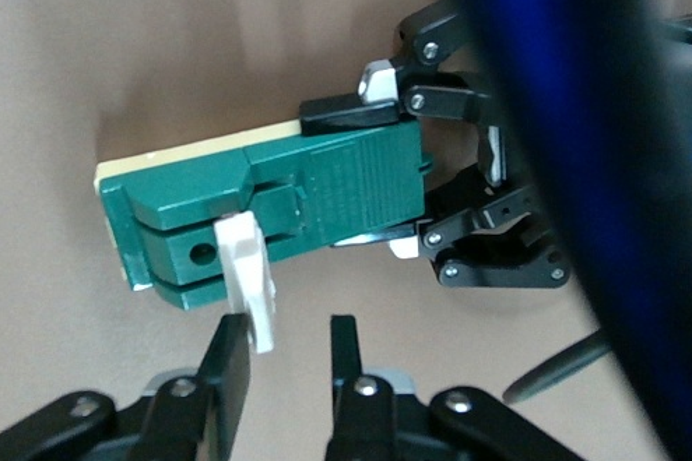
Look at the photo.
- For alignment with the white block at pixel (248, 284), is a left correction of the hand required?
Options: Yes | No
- Yes
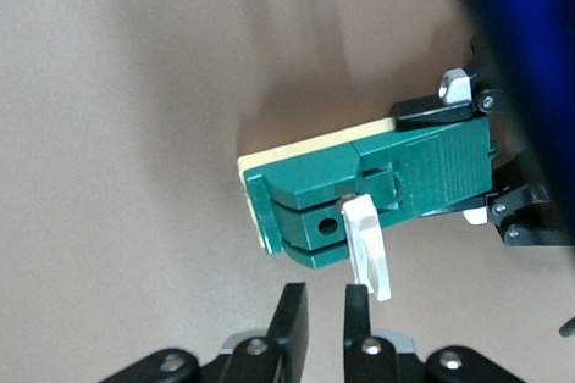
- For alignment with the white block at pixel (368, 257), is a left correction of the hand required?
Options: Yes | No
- No
